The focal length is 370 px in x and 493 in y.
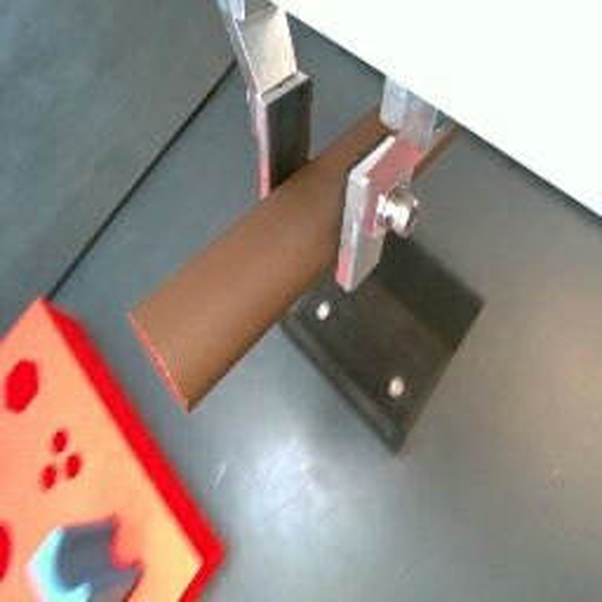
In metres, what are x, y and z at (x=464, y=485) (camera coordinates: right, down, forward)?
(0.126, 0.101, 0.271)

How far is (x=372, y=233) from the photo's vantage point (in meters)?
0.12

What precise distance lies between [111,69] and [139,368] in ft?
0.74

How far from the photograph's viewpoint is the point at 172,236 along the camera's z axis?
1.230 ft

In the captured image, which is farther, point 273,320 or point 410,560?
point 410,560

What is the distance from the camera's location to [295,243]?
0.430 ft

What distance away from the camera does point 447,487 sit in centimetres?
27.3

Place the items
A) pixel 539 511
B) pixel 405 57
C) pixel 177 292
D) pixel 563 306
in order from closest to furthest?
pixel 405 57 < pixel 177 292 < pixel 539 511 < pixel 563 306

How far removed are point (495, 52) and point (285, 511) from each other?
0.912 feet

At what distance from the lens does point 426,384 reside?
287mm

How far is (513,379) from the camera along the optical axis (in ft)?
0.93

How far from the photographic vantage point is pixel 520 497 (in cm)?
26.2

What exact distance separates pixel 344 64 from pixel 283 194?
1.000ft

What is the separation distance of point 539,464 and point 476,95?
27.2 cm

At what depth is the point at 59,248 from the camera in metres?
0.37

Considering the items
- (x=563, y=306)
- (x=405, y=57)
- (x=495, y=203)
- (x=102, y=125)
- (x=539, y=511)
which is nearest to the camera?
(x=405, y=57)

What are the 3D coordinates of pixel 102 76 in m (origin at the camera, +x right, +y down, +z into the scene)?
(-0.190, -0.169, 0.362)

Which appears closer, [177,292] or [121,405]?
[177,292]

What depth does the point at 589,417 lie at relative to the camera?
0.27m

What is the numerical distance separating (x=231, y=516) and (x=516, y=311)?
10.29 inches

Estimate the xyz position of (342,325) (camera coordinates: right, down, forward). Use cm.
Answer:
(4.1, 1.4, 31.2)

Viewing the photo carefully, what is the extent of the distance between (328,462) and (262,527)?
0.212 feet

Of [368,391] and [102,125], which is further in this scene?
[102,125]
